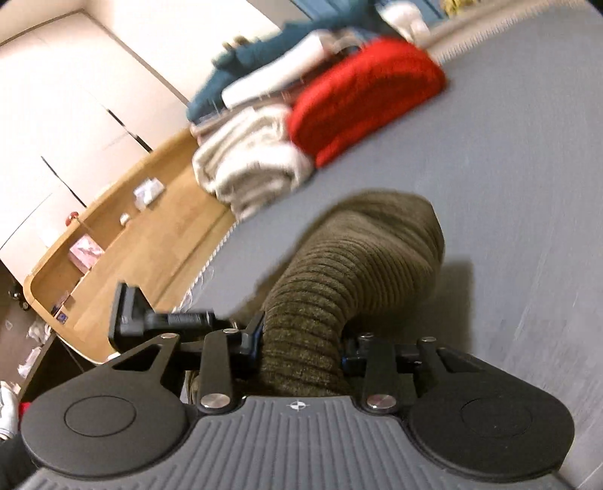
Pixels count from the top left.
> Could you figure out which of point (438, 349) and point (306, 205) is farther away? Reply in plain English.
I think point (306, 205).
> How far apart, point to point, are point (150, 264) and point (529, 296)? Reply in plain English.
It's about 124.2 centimeters.
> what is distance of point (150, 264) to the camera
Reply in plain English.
Depth: 109.0 centimeters.
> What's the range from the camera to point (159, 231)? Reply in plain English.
Roughly 116.4 centimeters.
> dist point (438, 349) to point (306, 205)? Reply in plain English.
79.0 centimeters
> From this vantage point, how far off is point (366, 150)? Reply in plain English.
Looks like 82.3 centimeters.
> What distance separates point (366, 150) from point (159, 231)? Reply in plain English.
Roughly 94.2 centimeters in a straight line.
